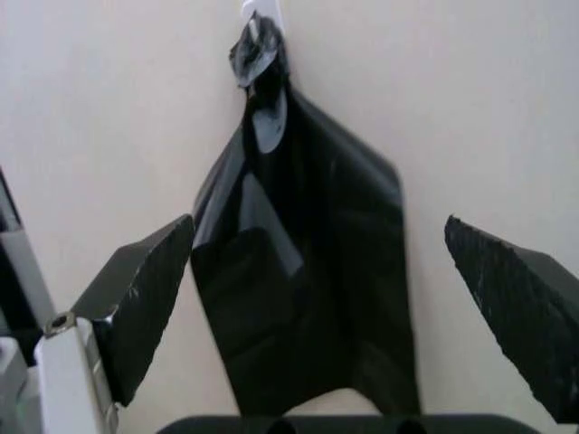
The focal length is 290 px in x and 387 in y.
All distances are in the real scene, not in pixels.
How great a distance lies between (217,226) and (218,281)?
6.2cm

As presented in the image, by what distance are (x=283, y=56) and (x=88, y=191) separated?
1.372 ft

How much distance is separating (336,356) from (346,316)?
0.059 metres

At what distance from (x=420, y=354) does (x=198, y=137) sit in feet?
1.277

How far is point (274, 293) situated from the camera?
0.405 meters

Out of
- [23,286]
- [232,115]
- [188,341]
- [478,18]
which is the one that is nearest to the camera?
[478,18]

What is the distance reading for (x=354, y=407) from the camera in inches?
17.75

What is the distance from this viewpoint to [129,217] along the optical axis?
0.510 meters

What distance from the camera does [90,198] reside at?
1.742 feet

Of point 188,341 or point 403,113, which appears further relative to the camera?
point 188,341

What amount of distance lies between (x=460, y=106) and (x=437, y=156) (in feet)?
0.150

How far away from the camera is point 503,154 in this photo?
31.6 cm

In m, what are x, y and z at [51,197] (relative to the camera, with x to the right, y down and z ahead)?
(-0.453, -0.031, 0.562)

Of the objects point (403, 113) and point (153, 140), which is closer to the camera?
point (403, 113)

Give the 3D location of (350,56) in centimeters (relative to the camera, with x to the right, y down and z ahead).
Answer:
(7.5, -14.2, 34.3)

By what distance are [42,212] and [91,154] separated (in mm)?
185

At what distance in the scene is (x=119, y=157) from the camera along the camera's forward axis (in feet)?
1.599

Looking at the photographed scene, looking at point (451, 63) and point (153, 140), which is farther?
point (153, 140)

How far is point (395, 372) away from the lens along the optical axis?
1.192 ft

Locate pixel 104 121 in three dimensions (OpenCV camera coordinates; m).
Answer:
(-0.298, -0.120, 0.480)

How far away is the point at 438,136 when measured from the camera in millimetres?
333

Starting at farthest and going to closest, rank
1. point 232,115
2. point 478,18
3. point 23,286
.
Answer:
point 23,286
point 232,115
point 478,18

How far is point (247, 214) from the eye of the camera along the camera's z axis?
0.378m
